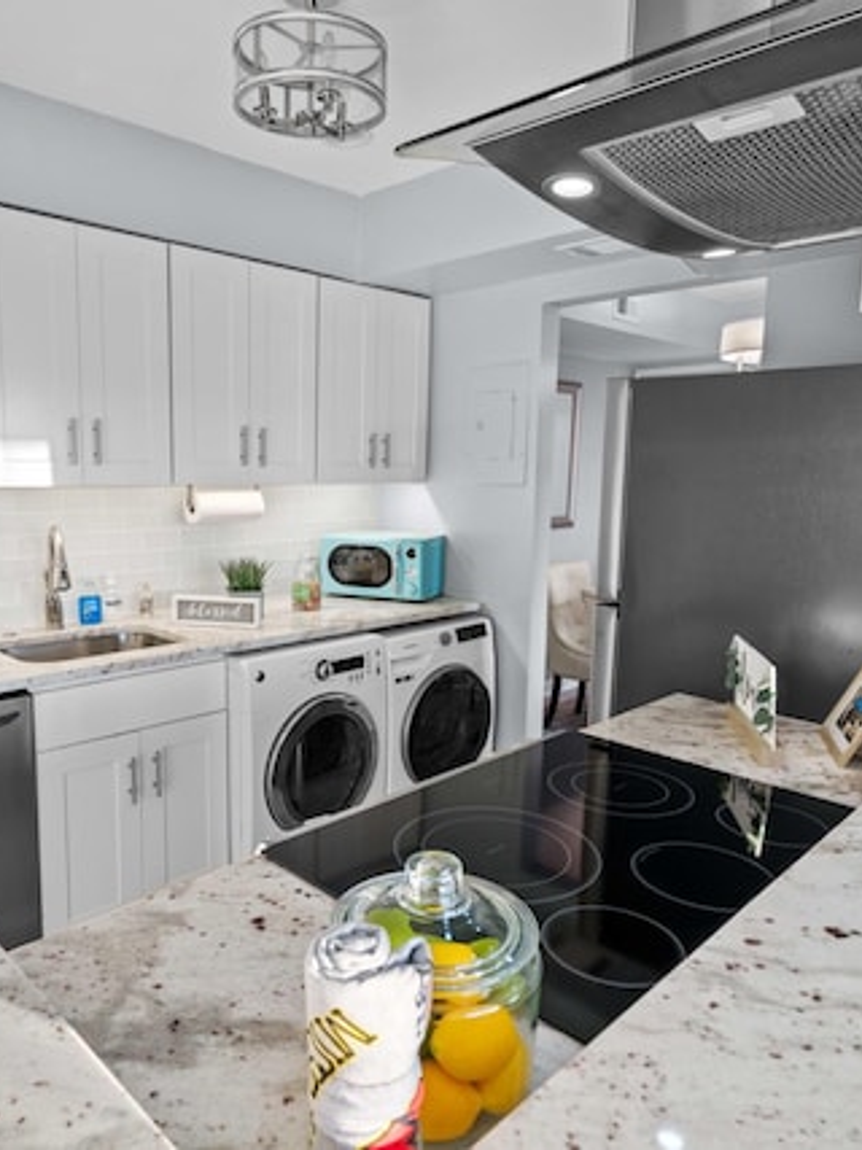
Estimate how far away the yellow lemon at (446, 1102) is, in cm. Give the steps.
Edge pixels: (432, 1060), (432, 1144)
Real size ≈ 6.6 cm
Size in pixels = 1144 − 1060 = 84 px
Focal length ≈ 840 px
Distance from the camera = focal length × real size ÷ size in pixels = 840 × 6.6 ÷ 84 = 66.0 cm
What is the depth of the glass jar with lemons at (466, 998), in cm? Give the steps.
Edge pixels: (411, 854), (511, 1111)
Real size ≈ 22.4 cm
Size in pixels = √((511 − 411)² + (1111 − 854)²) = 276 px
Distance from the camera = focal length × real size ÷ size in pixels = 840 × 22.4 ÷ 276 = 68.2 cm
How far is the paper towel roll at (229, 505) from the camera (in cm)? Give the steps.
Edge pixels: (183, 504), (266, 504)
Real size ≈ 33.3 cm
Size in pixels = 266 − 183 = 83 px
Distance from the camera = focal length × real size ÷ size in pixels = 840 × 33.3 ÷ 83 = 337.0 cm
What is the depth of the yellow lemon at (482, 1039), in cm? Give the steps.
Edge pixels: (428, 1043), (523, 1043)
Real size ≈ 7.4 cm
Size in pixels = 523 − 428 = 95 px
Distance from the camera = focal length × real size ÷ size in pixels = 840 × 7.4 ÷ 95 = 65.4 cm
